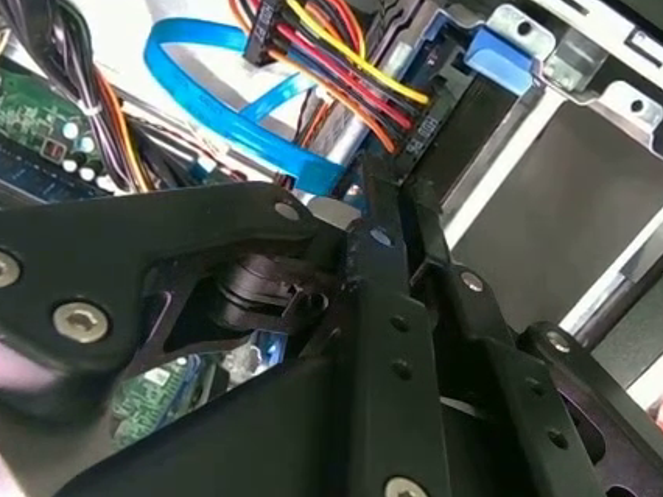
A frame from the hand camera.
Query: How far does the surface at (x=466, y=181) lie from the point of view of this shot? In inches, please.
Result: 6.7 inches
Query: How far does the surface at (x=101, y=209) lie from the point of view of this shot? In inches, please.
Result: 3.5 inches
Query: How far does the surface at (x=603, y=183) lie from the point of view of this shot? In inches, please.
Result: 8.5 inches
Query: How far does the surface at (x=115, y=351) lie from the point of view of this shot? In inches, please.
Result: 2.7 inches
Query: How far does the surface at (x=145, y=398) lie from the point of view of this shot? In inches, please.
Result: 15.3 inches
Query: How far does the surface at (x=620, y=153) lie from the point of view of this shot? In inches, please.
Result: 8.4 inches
